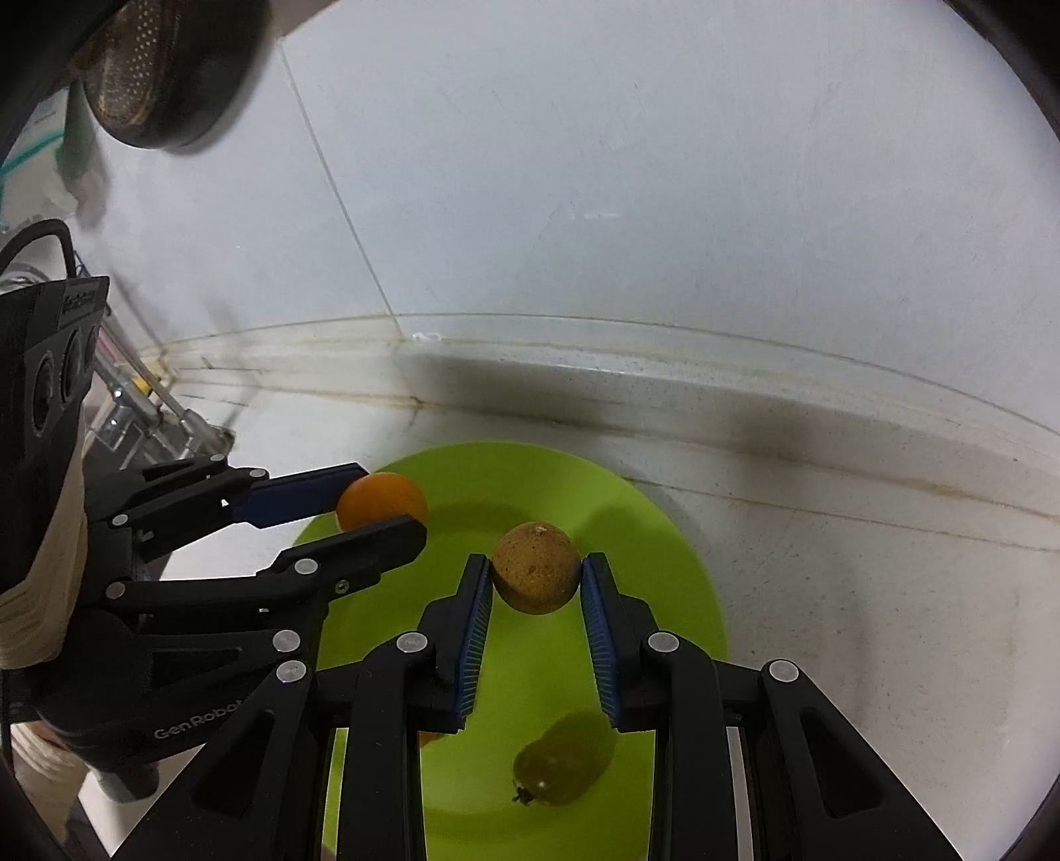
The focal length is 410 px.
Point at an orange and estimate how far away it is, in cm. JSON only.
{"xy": [381, 501], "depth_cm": 14.3}
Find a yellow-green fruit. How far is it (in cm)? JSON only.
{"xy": [554, 772], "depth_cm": 10.6}
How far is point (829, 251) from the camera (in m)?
0.111
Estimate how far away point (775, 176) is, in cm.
9.9
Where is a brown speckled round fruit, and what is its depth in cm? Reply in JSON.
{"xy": [535, 577], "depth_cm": 10.5}
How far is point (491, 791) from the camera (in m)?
0.121
